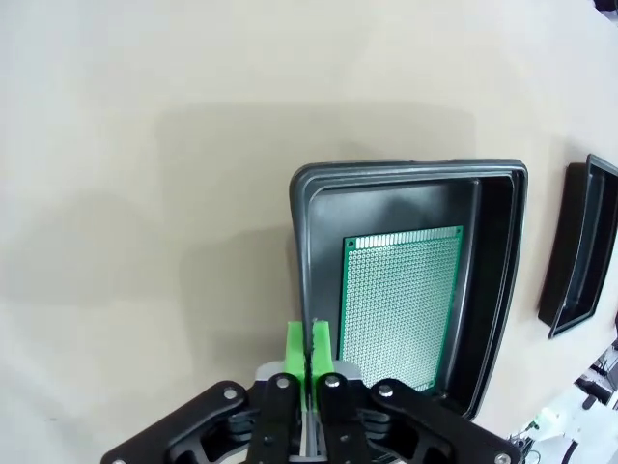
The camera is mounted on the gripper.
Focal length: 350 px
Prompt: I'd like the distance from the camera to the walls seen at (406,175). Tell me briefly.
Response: In camera coordinates, the walls seen at (406,175) has a depth of 5.4 inches.

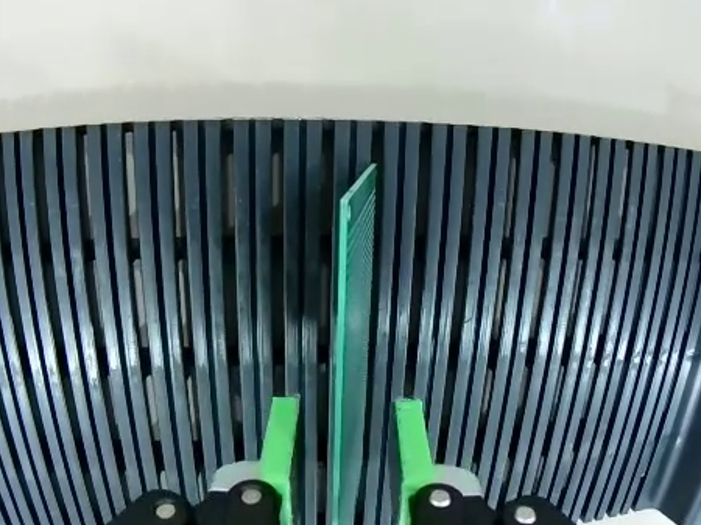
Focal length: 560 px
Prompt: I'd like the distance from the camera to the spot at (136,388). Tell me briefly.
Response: In camera coordinates, the spot at (136,388) has a depth of 7.4 inches.

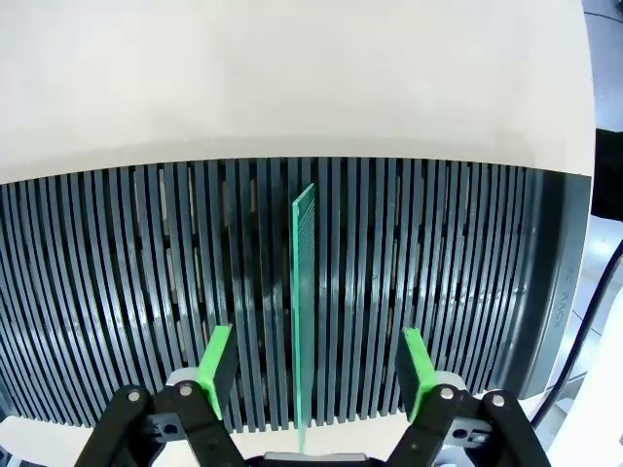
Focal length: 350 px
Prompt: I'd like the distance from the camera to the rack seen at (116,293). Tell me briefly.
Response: In camera coordinates, the rack seen at (116,293) has a depth of 6.9 inches.

